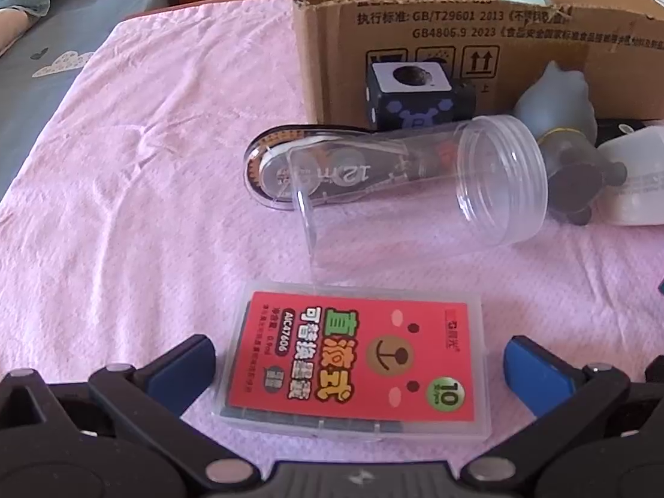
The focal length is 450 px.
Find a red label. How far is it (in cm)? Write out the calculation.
Location: (357, 364)
Edge pixels: (236, 351), (471, 364)
Apparent size = sqrt((471 - 236)^2 + (364 - 351)^2) = 235 px
Physical size: about 7.8 cm
Distance from the camera = focal length * physical size / apparent size = 450 * 7.8 / 235 = 14.9 cm
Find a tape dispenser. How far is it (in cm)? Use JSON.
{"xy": [276, 172], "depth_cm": 18.2}
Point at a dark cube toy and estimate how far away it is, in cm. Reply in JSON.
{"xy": [414, 94], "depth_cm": 18.0}
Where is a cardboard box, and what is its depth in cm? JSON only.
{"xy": [492, 34], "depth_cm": 19.4}
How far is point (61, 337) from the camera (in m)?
0.150
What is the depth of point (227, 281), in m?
0.171
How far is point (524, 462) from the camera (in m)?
0.060
